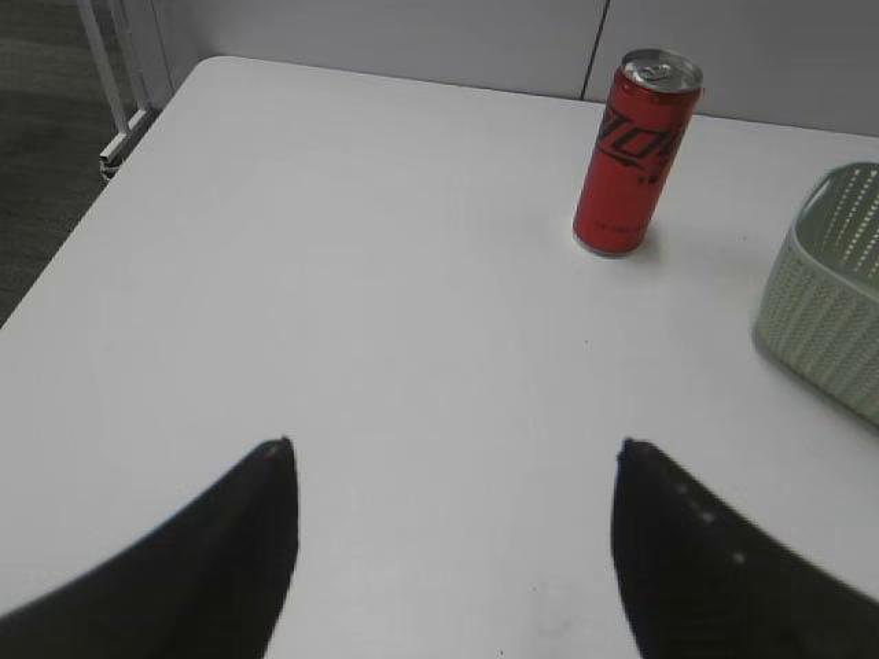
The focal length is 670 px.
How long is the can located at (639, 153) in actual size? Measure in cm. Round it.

The object referred to as the can located at (639, 153) is roughly 15 cm long.

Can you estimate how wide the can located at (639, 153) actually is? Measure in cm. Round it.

The real-world width of the can located at (639, 153) is close to 6 cm.

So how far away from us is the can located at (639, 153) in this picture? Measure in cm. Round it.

The can located at (639, 153) lies at roughly 46 cm from the camera.

